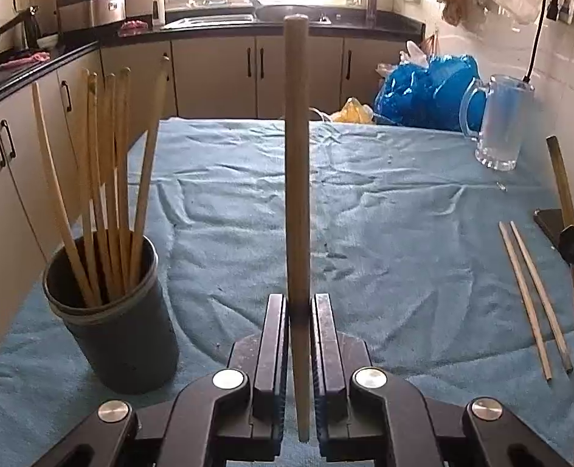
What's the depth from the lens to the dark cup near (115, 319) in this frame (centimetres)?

20.1 centimetres

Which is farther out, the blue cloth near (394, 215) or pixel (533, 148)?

Pixel (533, 148)

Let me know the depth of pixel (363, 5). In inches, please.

67.6 inches

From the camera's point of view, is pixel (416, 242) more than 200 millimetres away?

Yes

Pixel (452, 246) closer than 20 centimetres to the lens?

No

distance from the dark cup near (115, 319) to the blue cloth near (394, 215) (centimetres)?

34.8 centimetres

